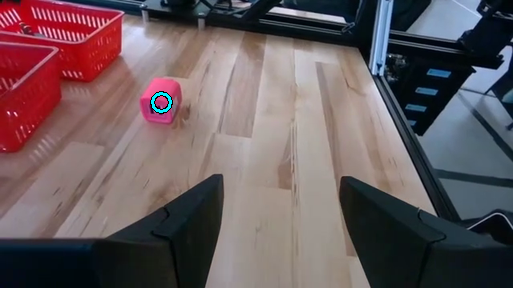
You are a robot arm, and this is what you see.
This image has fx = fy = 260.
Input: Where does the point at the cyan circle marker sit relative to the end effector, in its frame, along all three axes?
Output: 11.2 cm left; 0.7 cm up; 17.4 cm forward
